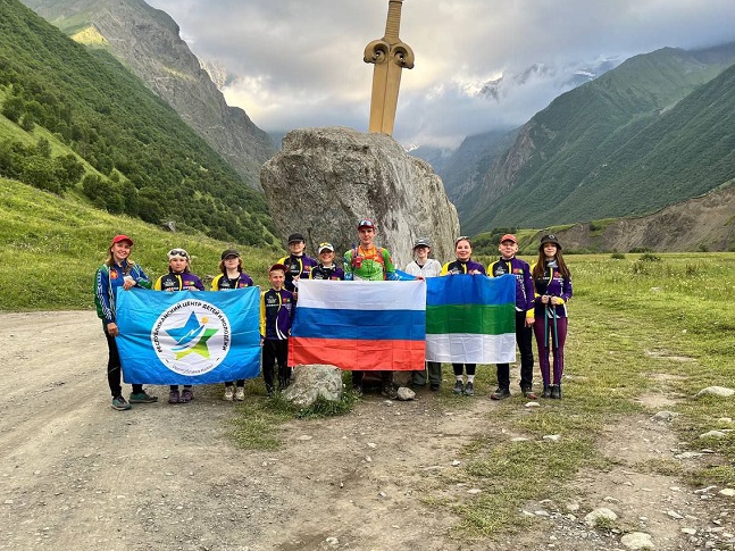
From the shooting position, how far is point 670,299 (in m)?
18.9

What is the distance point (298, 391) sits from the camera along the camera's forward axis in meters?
8.50

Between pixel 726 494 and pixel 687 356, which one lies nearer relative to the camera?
pixel 726 494

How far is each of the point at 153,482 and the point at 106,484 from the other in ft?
1.60

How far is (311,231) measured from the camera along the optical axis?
17893mm

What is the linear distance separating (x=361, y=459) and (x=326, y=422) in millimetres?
1485

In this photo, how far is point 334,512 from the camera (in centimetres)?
521

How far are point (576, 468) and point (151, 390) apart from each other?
7303mm

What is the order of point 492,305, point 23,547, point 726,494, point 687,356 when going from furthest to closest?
1. point 687,356
2. point 492,305
3. point 726,494
4. point 23,547

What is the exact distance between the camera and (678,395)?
8896 millimetres

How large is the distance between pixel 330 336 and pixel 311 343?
13.7 inches

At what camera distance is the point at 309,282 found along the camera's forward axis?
31.2ft

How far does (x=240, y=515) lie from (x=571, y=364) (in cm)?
855

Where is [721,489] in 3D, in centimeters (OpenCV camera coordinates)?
(349, 210, 537)

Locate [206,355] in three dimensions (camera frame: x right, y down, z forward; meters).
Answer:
(-2.77, 1.36, 9.05)

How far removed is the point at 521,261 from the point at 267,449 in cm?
540

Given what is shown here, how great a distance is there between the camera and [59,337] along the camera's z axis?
1357cm

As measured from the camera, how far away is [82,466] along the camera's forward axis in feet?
20.0

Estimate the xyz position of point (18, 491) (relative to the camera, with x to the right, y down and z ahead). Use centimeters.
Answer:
(-362, 224, 543)

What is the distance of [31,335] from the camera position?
13.5m

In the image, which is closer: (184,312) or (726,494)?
(726,494)

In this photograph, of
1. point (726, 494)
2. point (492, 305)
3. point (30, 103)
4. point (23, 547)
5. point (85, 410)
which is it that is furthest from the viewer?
point (30, 103)
